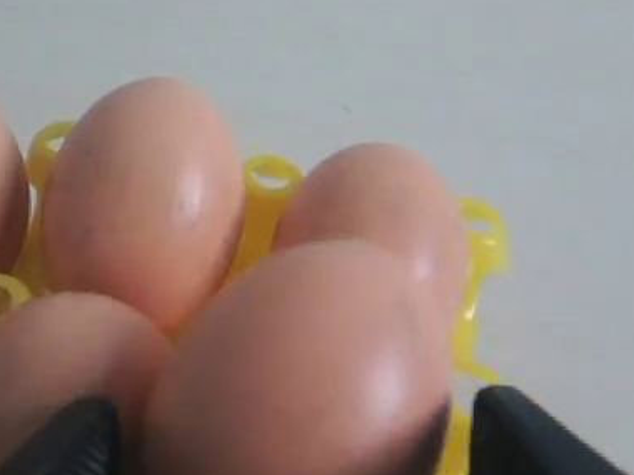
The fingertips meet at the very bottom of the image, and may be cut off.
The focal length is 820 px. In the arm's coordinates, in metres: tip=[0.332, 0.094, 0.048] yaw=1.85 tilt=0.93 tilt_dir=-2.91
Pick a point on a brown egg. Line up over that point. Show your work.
Brown egg: at (297, 410)
Going straight down, the gripper lands at: (293, 452)
Offset right in the image ≈ -0.001 m
Offset up in the image ≈ -0.001 m
Image right, in the arm's axes = (cos(yaw), sin(yaw)) = (cos(1.85), sin(1.85)) = (-0.276, 0.961)
Image up, in the arm's axes = (-sin(yaw), cos(yaw)) = (-0.961, -0.276)
Move = offset right × image right + offset up × image up = -0.001 × (-0.276, 0.961) + (-0.001) × (-0.961, -0.276) = (0.001, -0.001) m
New position = tip + move = (0.332, 0.094) + (0.001, -0.001) = (0.333, 0.093) m
Distance to move = √(0.001² + (-0.001)²) = 0.001 m
Lined up before the move (within 0.02 m)? 0.001 < 0.02, so yes
